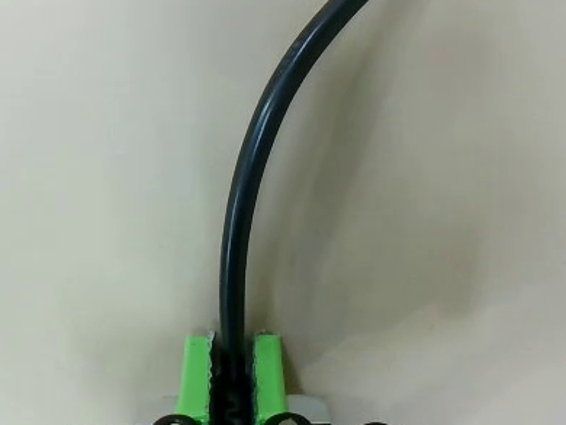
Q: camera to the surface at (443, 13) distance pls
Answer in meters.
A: The surface at (443, 13) sits about 0.128 meters away.
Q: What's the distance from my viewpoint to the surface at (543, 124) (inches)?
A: Around 5.3 inches.
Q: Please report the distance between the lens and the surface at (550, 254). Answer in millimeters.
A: It's about 145 millimeters away.
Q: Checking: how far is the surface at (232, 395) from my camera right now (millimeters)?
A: I'd estimate 135 millimeters.
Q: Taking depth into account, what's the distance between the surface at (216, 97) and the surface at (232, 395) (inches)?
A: Around 3.1 inches.
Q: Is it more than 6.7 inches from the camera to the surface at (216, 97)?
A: no
